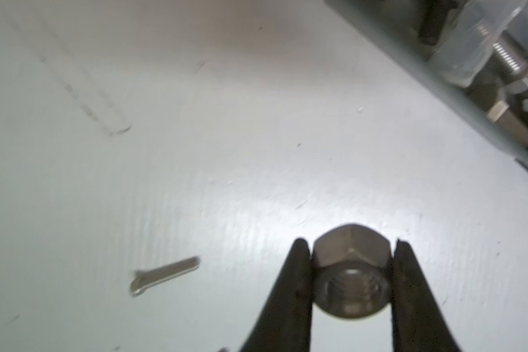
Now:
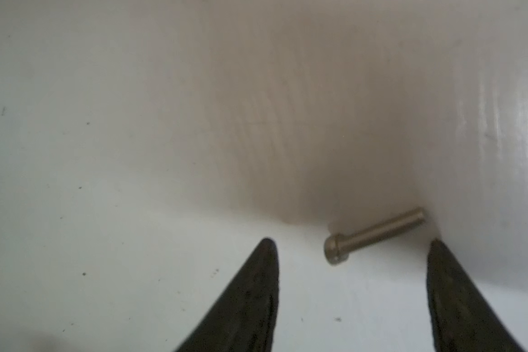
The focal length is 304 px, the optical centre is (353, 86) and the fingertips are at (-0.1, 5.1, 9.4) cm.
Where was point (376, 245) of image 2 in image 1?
[165, 282]
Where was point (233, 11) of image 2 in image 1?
[126, 146]
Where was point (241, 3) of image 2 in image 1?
[132, 144]
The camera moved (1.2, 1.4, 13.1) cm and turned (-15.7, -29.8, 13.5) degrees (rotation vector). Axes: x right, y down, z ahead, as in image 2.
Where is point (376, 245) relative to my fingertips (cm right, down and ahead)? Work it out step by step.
Same point in image 1: (165, 282)
Lens distortion: small, but non-square pixels can throw off triangulation
Depth: about 10.1 cm
Right of the camera: about 0.8 cm
Down from the camera: about 4.9 cm
From the fingertips = (right, down, depth) - fingertips = (0.8, 4.9, 10.1) - (-0.1, 5.1, 9.4) = (0.9, -0.2, 0.7) cm
Would the fingertips close on that exact spot? maybe
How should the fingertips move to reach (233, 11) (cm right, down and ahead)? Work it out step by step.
Same point in image 1: (126, 146)
Lens distortion: small
With the camera's turn undone = (126, 146) rotated by (15.7, 29.8, -13.5) degrees = (325, 82)
Shift in x = 325 - 233 = 92 px
Pixels from centre = 325 - 353 = -28 px
Depth = (focal length * move right - pixels from centre * move ahead) / shift = (304 * 1.2 - (-28) * 13.1) / 92 = (364.8 - (-366.8)) / 92 = 731.6 / 92 = 8.0 cm
Right of the camera = (x - centre x) * depth / focal length = (233 - 353) * 8.0 / 304 = -3.2 cm
Down from the camera = (y - centre y) * depth / focal length = (11 - 86) * 8.0 / 304 = -2.0 cm
From the fingertips = (right, down, depth) - fingertips = (-3.2, -2.0, 8.0) - (-0.1, 5.1, 9.4) = (-3.1, -7.1, -1.4) cm
Would the fingertips close on that exact spot? no
